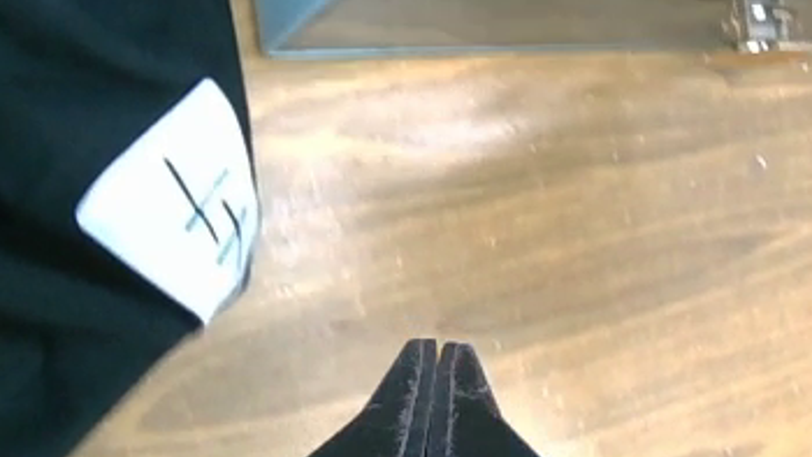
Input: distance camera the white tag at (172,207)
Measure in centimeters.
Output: around 20.1 cm
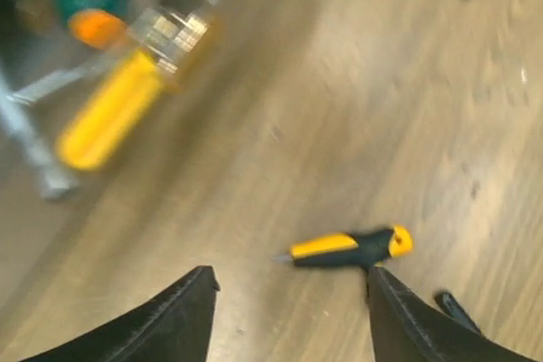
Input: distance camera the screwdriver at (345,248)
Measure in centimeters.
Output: around 30.1 cm
